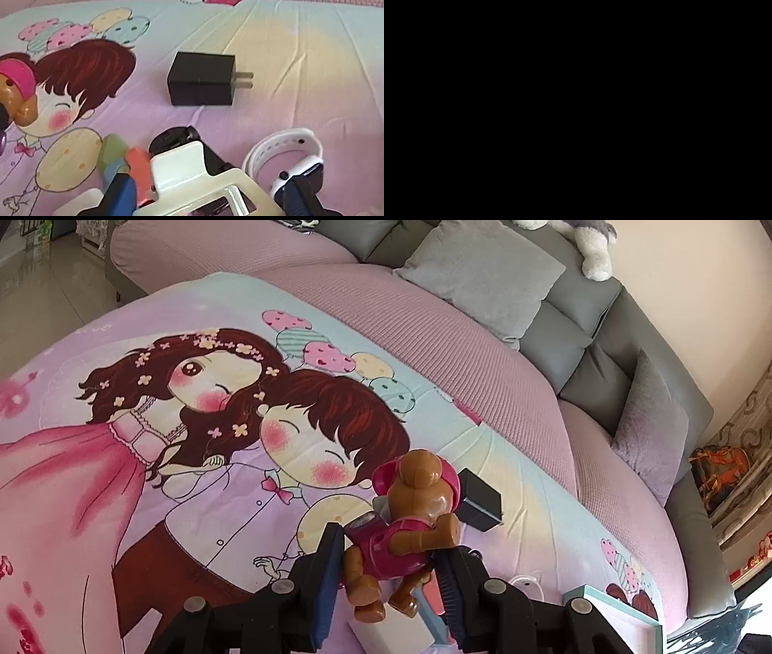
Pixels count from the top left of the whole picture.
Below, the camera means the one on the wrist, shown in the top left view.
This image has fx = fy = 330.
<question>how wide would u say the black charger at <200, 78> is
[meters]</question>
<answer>Approx. 0.044 m</answer>
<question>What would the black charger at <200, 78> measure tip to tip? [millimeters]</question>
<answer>Approx. 73 mm</answer>
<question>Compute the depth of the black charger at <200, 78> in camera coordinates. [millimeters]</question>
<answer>Approx. 255 mm</answer>
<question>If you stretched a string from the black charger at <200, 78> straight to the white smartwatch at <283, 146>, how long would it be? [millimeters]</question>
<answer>Approx. 83 mm</answer>
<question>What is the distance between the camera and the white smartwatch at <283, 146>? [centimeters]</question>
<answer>Approx. 21.9 cm</answer>
